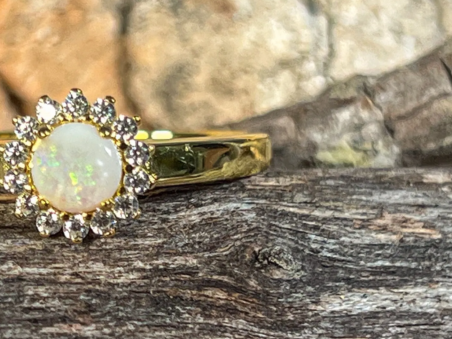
the prong setting @ (108, 132) depth estimate	6.6cm
the white opal stone @ (76, 168) vs the sandstone rock @ (222, 47) nearer	the white opal stone
